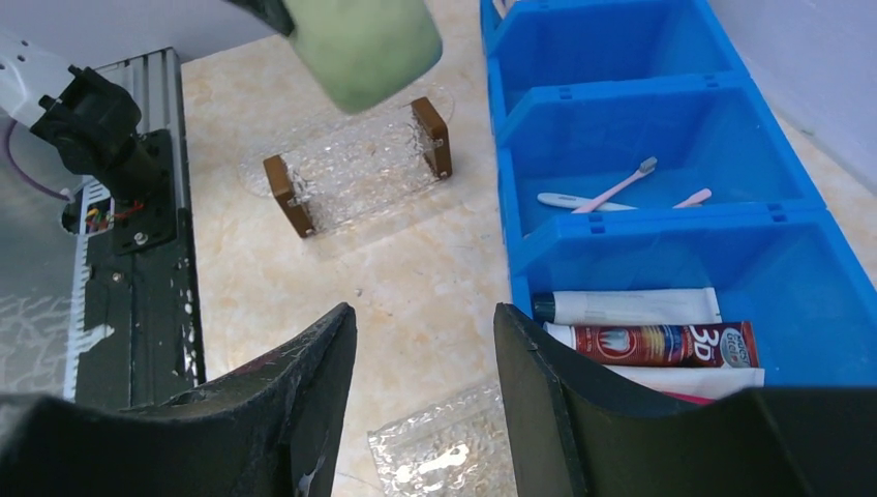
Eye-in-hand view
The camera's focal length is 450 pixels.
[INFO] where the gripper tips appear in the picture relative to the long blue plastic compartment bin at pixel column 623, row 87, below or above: below
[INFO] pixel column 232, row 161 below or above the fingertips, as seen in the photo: above
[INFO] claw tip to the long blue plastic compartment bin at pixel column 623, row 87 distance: 14.5 inches
